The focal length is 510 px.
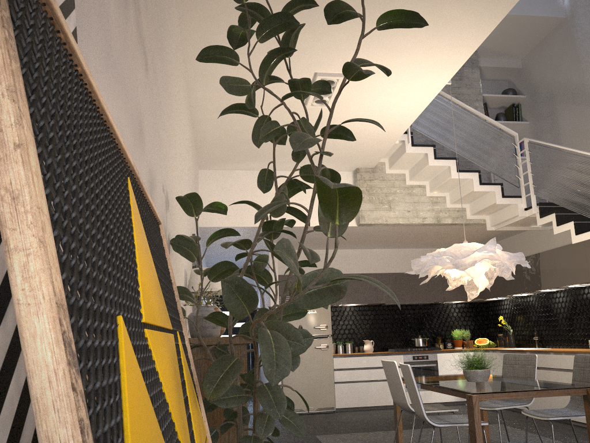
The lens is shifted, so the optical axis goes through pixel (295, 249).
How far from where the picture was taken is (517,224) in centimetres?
735

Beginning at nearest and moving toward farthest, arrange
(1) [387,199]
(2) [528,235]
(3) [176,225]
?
(3) [176,225] < (1) [387,199] < (2) [528,235]

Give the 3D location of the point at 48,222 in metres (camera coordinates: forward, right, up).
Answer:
(0.40, -0.19, 0.02)

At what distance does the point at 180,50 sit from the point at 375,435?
464cm

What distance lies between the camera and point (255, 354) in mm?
1800

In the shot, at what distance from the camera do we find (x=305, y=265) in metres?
2.72

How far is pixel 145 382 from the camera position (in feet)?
2.48

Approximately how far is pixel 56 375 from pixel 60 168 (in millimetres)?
257

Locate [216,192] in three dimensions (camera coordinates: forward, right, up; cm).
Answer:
(716, -110, 80)

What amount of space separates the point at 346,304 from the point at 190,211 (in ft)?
20.3

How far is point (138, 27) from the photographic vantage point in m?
1.87

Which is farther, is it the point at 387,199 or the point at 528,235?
the point at 528,235

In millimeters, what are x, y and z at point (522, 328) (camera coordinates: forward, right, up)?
(8274, 3686, -1278)

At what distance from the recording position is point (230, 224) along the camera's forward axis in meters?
7.10

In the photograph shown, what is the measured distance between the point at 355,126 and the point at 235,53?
3.94 meters

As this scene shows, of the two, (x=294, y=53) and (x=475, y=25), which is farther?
(x=294, y=53)

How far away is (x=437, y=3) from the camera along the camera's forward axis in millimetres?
3764

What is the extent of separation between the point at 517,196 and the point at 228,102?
3.95 m

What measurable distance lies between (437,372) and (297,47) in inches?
239

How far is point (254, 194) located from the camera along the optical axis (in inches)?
285

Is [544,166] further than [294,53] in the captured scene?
Yes

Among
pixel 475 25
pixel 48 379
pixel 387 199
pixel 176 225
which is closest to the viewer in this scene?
pixel 48 379

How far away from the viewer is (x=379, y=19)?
185 cm
